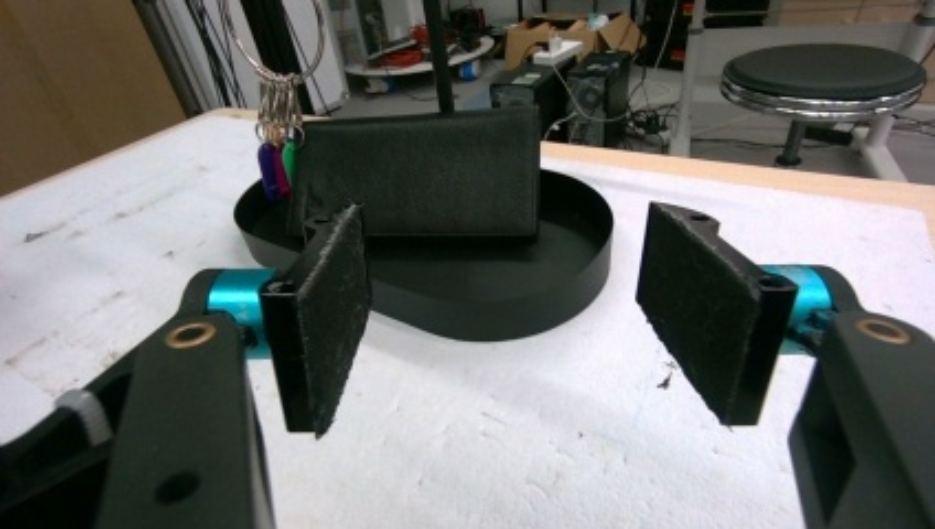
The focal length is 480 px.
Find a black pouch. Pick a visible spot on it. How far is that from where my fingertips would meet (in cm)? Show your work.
Where the fingertips would meet: at (505, 292), depth ≈ 11.2 cm
Black pouch: at (437, 170), depth ≈ 33.5 cm
Ahead = object depth − fingertip depth = 33.5 − 11.2 = 22.3 cm
Right of the fingertips ≈ -2.9 cm
Down from the fingertips ≈ -7.1 cm
Straight-line distance = √(ahead² + right² + down²) = √(22.3² + (-2.9)² + (-7.1)²) = 23.6 cm
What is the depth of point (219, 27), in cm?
123.3
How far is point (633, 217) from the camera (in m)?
0.348
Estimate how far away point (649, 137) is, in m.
1.895
